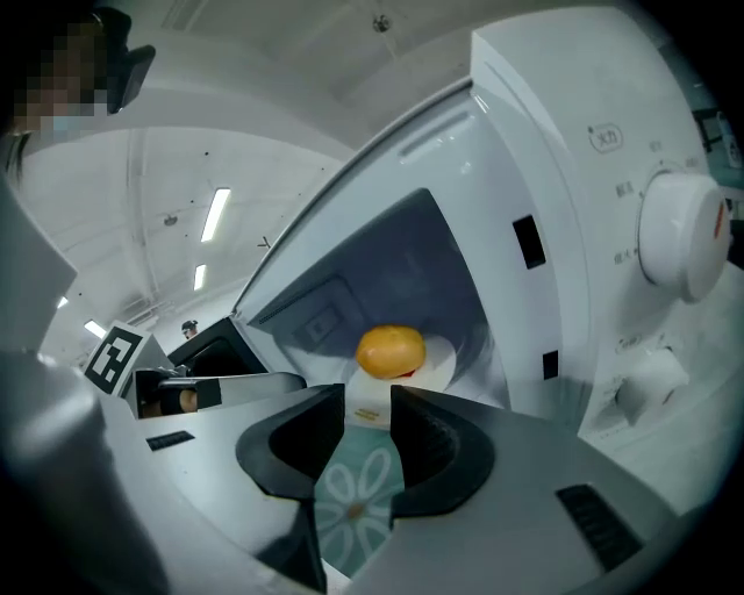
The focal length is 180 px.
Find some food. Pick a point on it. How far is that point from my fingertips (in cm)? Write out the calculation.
Where the fingertips would meet: pixel (360, 381), depth ≈ 10.7 cm
Food: pixel (388, 352), depth ≈ 18.1 cm
Ahead = object depth − fingertip depth = 18.1 − 10.7 = 7.4 cm
Right of the fingertips ≈ 2.6 cm
Down from the fingertips ≈ 0.5 cm
Distance = √(ahead² + right² + down²) = √(7.4² + 2.6² + 0.5²) = 7.9 cm
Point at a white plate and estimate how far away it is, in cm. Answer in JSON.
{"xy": [430, 377], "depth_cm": 18.1}
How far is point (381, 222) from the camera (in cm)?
9.3
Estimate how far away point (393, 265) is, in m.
0.359
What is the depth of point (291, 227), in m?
0.109
